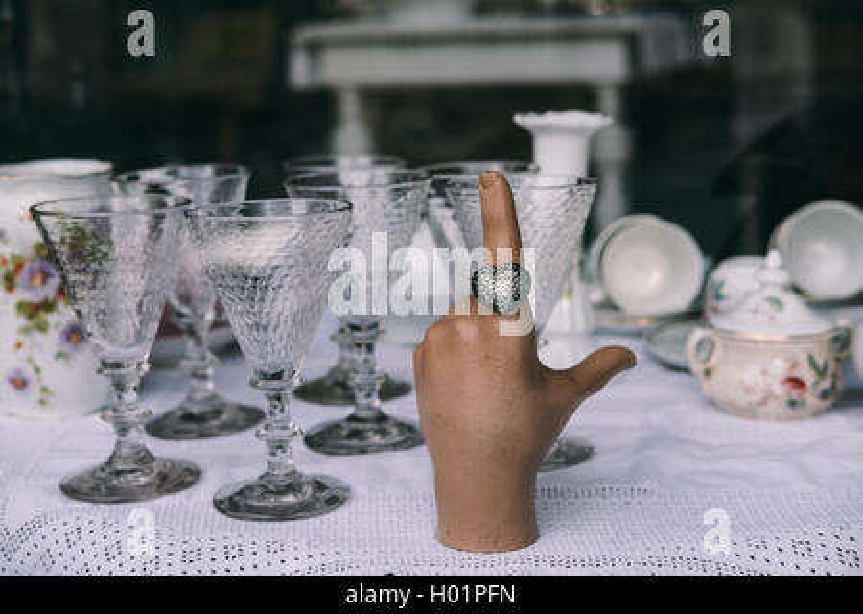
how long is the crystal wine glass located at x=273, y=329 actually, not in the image 165 mm
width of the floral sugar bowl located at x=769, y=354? 101 mm
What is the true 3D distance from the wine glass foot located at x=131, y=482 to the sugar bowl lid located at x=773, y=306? 400 mm
